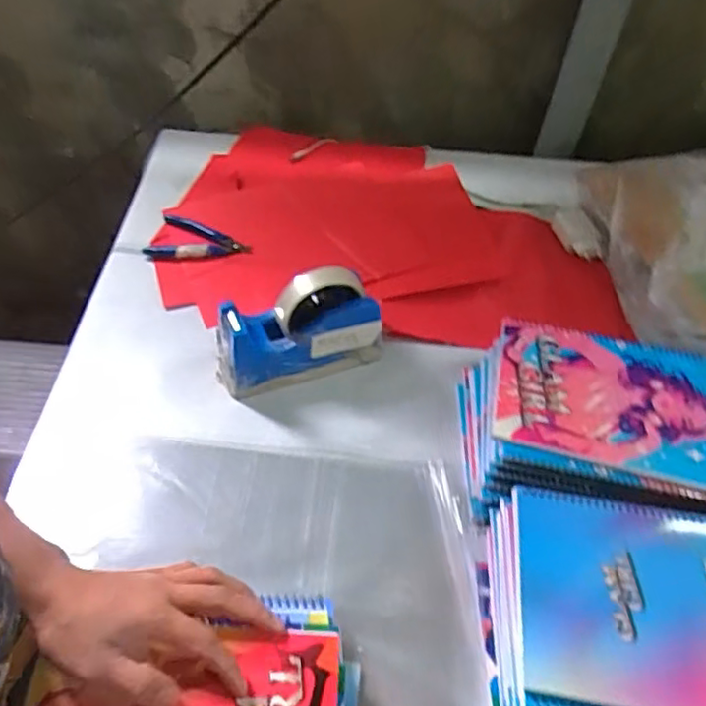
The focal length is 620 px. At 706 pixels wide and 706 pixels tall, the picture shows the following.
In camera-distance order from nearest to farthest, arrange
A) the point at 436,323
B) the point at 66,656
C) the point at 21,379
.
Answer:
the point at 66,656, the point at 436,323, the point at 21,379

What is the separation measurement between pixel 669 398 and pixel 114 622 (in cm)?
49.5

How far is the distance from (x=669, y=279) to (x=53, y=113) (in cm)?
95.7

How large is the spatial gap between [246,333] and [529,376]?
0.266 metres

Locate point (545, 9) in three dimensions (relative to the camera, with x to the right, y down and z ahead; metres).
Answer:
(0.268, -0.479, 0.859)

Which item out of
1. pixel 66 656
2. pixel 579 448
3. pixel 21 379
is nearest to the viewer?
pixel 66 656

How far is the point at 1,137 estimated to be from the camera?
1.058m

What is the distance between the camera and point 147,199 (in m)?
0.783

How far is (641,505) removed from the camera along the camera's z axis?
0.498 metres

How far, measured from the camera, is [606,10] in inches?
32.33

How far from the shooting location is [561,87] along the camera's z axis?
35.65 inches

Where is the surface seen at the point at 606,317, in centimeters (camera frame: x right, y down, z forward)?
(29.6, -4.2, 72.8)

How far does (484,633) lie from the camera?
19.32 inches

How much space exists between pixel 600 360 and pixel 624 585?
21.6 centimetres

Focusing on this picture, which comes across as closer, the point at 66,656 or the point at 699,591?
the point at 66,656

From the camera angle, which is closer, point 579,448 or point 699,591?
point 699,591

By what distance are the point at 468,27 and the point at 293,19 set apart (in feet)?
0.797

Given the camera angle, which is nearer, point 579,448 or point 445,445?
point 579,448

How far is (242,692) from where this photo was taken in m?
0.401

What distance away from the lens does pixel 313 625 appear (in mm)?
444

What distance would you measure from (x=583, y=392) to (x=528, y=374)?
5.1cm

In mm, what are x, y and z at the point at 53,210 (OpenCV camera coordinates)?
(-584, -277, 1186)

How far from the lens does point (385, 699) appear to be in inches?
18.11
